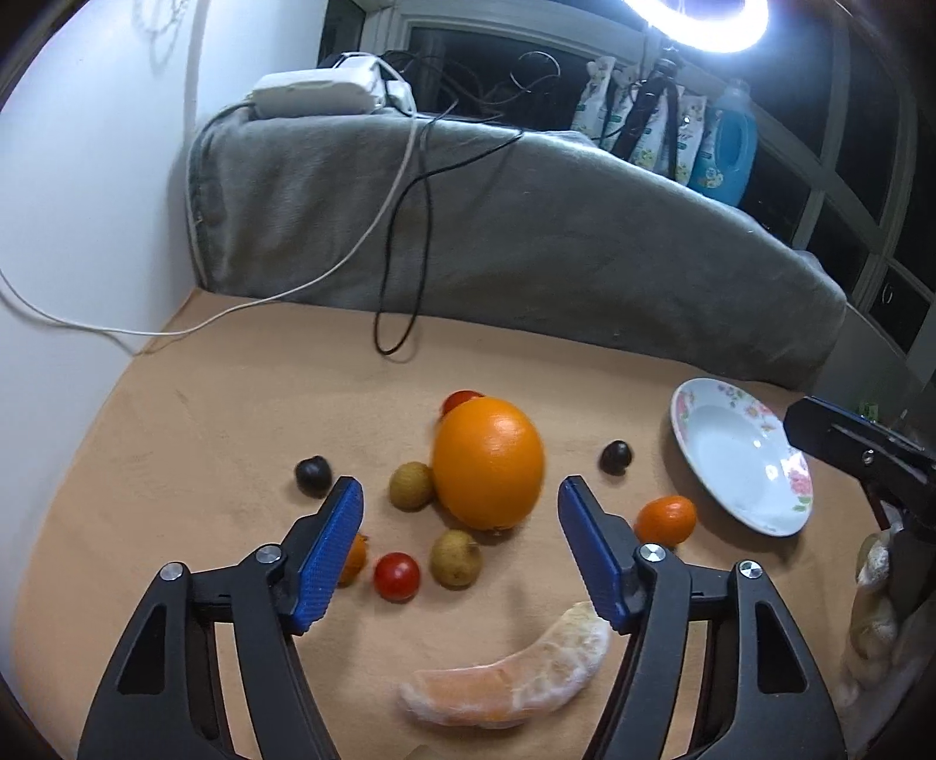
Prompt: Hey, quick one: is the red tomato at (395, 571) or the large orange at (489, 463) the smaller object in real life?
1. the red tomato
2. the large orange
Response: 1

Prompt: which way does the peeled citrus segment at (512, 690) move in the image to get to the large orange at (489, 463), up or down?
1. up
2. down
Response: 1

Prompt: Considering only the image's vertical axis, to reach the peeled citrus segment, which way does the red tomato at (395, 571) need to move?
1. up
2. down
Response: 2

